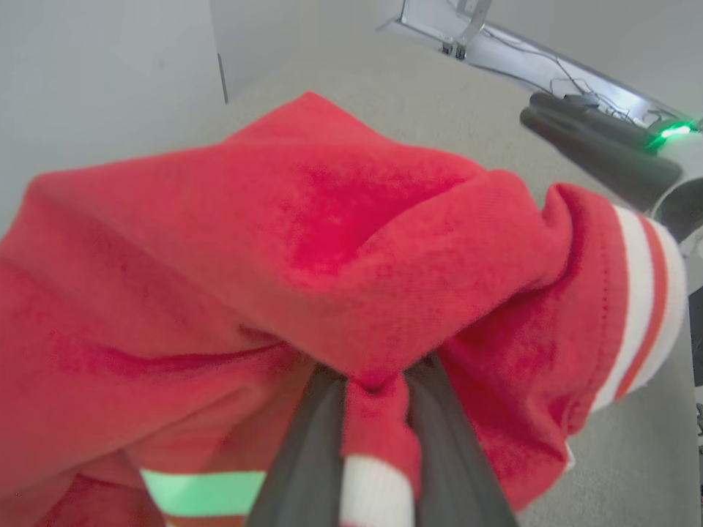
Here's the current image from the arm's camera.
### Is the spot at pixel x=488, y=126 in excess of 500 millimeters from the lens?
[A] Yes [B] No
B

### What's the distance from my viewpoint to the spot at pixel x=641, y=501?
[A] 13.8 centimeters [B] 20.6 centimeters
B

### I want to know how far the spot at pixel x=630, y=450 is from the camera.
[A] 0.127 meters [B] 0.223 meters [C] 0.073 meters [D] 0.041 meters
B

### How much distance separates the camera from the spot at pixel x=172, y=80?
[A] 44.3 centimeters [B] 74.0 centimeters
A

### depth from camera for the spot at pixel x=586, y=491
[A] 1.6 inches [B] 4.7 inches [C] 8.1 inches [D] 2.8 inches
C

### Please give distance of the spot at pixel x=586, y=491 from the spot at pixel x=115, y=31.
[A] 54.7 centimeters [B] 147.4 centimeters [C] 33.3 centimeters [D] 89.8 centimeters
A

